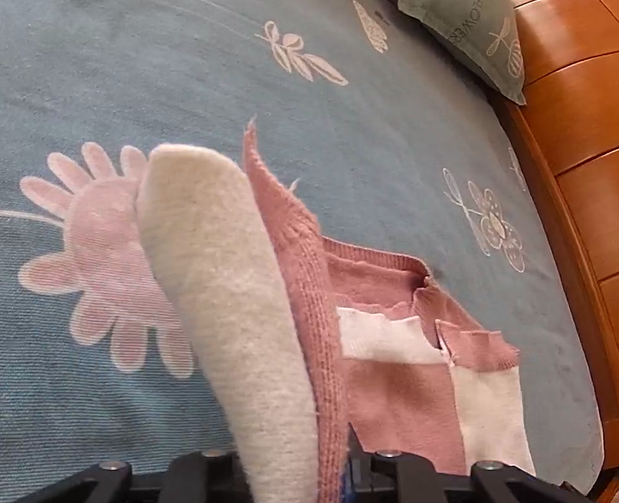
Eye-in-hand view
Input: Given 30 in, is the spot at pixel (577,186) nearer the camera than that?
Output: No.
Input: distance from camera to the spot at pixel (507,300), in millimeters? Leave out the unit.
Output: 576
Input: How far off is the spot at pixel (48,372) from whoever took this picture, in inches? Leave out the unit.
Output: 6.5
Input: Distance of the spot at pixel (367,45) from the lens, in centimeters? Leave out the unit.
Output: 61.9
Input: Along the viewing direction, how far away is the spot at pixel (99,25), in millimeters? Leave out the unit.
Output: 277
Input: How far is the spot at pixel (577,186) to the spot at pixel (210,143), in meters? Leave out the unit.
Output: 0.906
